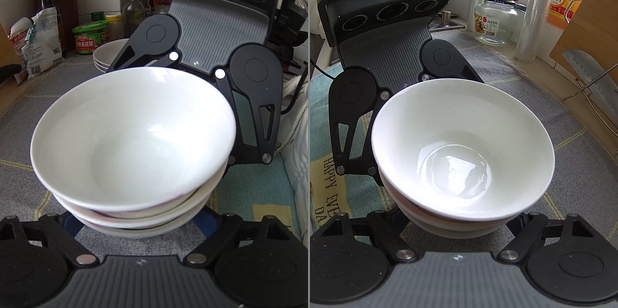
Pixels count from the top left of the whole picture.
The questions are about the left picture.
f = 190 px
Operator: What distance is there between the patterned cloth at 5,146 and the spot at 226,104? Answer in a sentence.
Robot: It's about 25.7cm.
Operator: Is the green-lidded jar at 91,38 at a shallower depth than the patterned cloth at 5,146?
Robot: no
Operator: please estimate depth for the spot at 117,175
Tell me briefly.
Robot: Roughly 11.8cm from the viewpoint.
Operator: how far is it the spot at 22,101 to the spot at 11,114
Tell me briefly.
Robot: Around 4.0cm.
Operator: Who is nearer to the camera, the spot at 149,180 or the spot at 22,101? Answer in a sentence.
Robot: I'd say the spot at 149,180.
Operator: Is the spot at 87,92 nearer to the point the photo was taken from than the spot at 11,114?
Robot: yes
